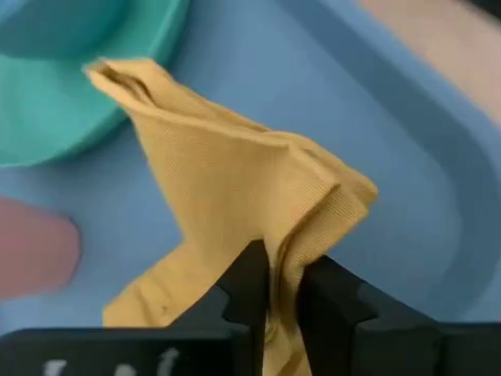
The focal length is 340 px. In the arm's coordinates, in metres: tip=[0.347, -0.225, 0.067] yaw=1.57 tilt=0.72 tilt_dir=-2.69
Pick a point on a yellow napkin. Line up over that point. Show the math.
Yellow napkin: at (297, 245)
Spot straight below the gripper: (274, 250)
Error right in the picture ≈ 0.013 m
Error up in the picture ≈ -0.002 m
Picture right, in the arm's axes = (cos(yaw), sin(yaw)) = (cos(1.57), sin(1.57)) = (0.001, 1.000)
Picture up, in the arm's axes = (-sin(yaw), cos(yaw)) = (-1.000, 0.001)
Move = error right * picture right + error up * picture up = 0.013 * (0.001, 1.000) + (-0.002) * (-1.000, 0.001) = (0.002, 0.013) m
New position = tip + move = (0.347, -0.225) + (0.002, 0.013) = (0.349, -0.212) m
Distance to move = sqrt(0.002^2 + 0.013^2) = 0.013 m
Lined up already (within 0.02 m)? 0.013 < 0.02, so yes
